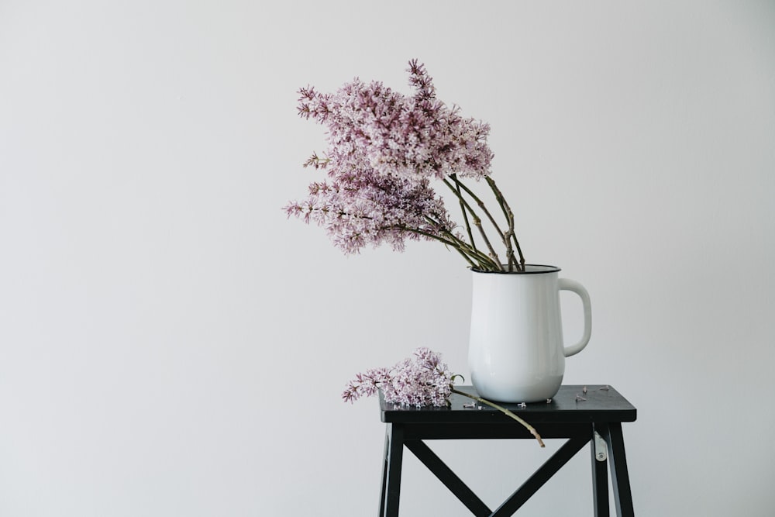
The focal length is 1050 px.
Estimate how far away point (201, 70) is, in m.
2.01
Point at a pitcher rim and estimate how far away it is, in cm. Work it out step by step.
Location: (525, 272)
Edges: (471, 271), (561, 269)
Span in pixels = √((561 − 471)² + (271 − 269)²) = 90 px
Actual span ≈ 14.7 cm
Depth = focal length × actual span / span in pixels = 1050 × 14.7 / 90 = 171.5 cm
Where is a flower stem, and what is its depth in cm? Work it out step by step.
Location: (504, 412)
Edges: (452, 387), (545, 446)
Span in pixels = √((545 − 452)² + (446 − 387)²) = 110 px
Actual span ≈ 16.4 cm
Depth = focal length × actual span / span in pixels = 1050 × 16.4 / 110 = 156.5 cm
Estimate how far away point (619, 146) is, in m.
2.00
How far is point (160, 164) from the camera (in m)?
2.01
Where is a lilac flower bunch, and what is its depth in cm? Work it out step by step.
Location: (404, 174)
Edges: (299, 104), (522, 257)
Span in pixels = √((522 − 299)² + (257 − 104)²) = 270 px
Actual span ≈ 40.0 cm
Depth = focal length × actual span / span in pixels = 1050 × 40.0 / 270 = 155.6 cm
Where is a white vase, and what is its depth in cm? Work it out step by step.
Location: (521, 334)
Edges: (508, 401), (533, 266)
Span in pixels = √((533 − 508)² + (401 − 266)²) = 137 px
Actual span ≈ 21.3 cm
Depth = focal length × actual span / span in pixels = 1050 × 21.3 / 137 = 163.2 cm
